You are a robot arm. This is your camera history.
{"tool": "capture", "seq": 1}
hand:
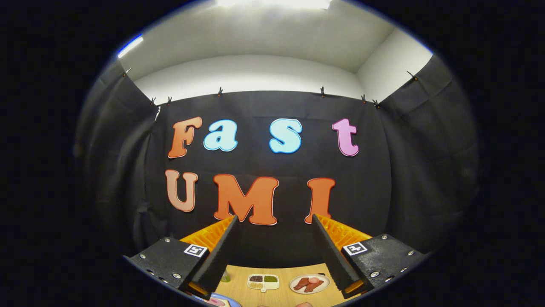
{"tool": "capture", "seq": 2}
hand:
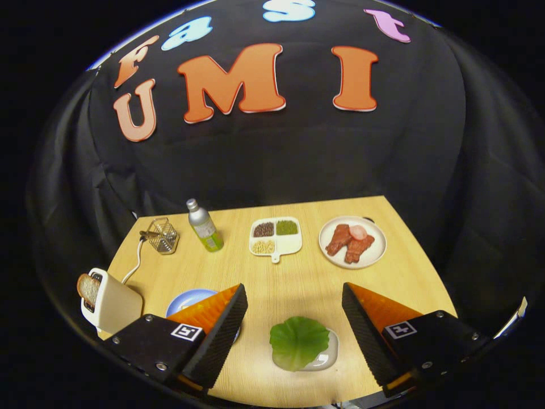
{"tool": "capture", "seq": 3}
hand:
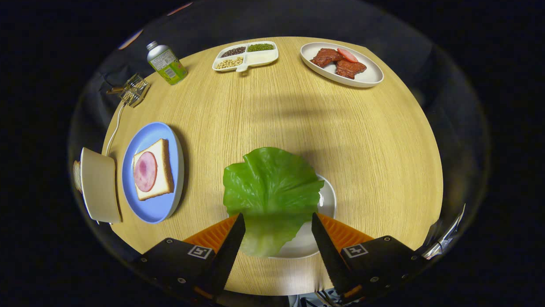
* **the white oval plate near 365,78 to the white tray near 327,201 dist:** 29.5 cm
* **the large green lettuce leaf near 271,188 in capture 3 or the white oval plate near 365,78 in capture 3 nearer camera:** the large green lettuce leaf
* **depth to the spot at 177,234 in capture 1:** 68.7 cm
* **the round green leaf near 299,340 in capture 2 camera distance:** 27.1 cm
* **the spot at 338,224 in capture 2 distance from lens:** 55.1 cm
